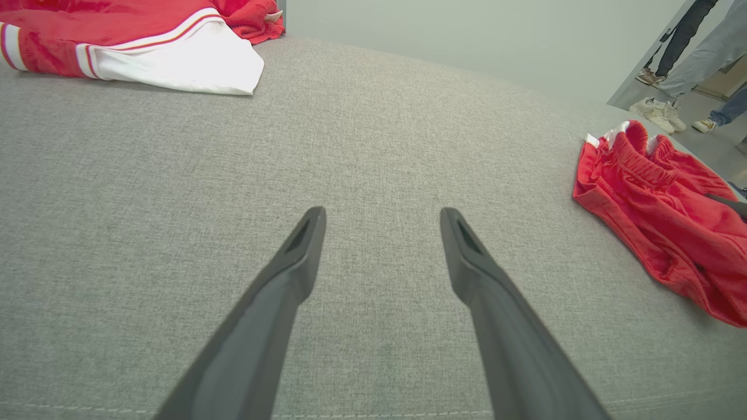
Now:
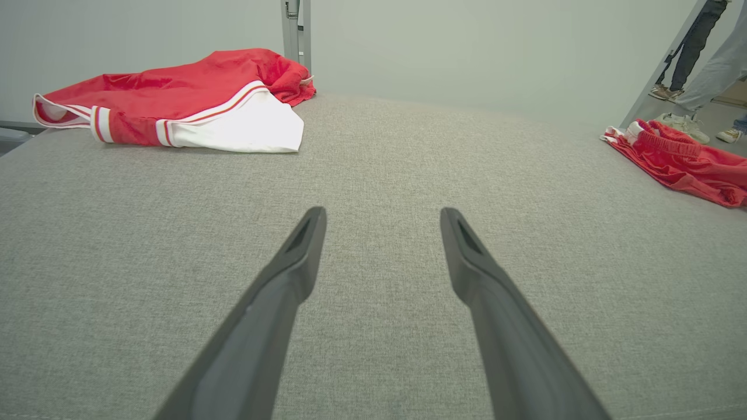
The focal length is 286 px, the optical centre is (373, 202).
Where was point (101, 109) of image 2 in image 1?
[9, 27]
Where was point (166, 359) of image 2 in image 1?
[68, 332]
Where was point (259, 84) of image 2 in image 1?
[212, 12]
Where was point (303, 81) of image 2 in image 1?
[269, 16]
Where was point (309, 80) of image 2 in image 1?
[277, 16]
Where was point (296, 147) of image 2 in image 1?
[251, 89]
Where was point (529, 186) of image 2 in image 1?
[512, 155]
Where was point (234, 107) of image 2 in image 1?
[180, 37]
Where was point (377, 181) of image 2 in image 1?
[343, 136]
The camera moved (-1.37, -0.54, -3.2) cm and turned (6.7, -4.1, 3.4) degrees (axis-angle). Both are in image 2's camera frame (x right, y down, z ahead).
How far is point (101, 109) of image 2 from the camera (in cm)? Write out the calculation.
Same point in image 1: (9, 27)
Lens distortion: too large to triangulate
Estimated depth ≈ 26.6 cm
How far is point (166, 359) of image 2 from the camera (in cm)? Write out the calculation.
Same point in image 1: (68, 332)
Lens distortion: too large to triangulate
Estimated depth ≈ 16.7 cm
